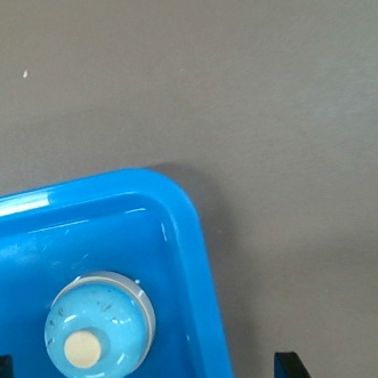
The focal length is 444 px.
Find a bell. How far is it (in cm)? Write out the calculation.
Location: (99, 328)
Edge pixels: (45, 329), (154, 329)
Apparent span = 154 - 45 = 109 px
Actual span: about 6.2 cm
Distance from the camera = focal length * actual span / apparent span = 444 * 6.2 / 109 = 25.3 cm
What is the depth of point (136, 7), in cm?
26.4
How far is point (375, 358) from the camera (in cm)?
25.8
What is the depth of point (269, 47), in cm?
25.5
